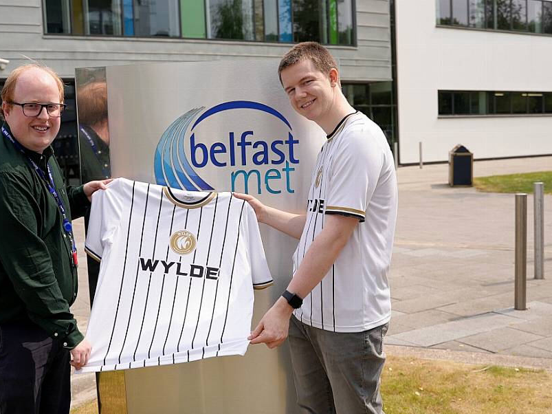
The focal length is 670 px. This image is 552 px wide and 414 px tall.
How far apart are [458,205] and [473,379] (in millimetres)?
10842

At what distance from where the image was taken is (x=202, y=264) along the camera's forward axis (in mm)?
3071

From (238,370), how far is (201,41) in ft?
61.7

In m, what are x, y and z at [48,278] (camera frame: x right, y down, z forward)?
(-0.83, 0.26, 2.44)

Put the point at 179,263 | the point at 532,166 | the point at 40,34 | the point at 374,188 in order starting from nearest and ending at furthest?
the point at 374,188, the point at 179,263, the point at 40,34, the point at 532,166

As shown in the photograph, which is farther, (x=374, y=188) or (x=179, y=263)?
(x=179, y=263)

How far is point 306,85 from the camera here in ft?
8.99

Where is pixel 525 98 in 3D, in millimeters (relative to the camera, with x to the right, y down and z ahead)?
(11798, -5126, 32425)

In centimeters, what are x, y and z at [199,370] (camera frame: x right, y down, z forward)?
(-40, 85, 351)

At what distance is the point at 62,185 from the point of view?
9.24 ft

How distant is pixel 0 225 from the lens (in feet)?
7.68

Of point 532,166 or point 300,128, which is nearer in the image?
point 300,128

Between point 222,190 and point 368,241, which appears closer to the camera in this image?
point 368,241

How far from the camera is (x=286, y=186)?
11.2 feet

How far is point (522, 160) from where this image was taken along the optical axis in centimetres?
3085

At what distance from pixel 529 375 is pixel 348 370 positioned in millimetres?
2297

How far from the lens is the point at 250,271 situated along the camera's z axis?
3.09 meters

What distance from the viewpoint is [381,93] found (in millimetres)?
28215

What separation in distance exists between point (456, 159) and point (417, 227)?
740 cm

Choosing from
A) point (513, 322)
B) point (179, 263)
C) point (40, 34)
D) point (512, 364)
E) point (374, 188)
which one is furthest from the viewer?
point (40, 34)

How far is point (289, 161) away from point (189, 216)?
603 mm

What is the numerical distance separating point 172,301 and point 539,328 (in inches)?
150

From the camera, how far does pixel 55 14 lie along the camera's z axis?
1909 centimetres
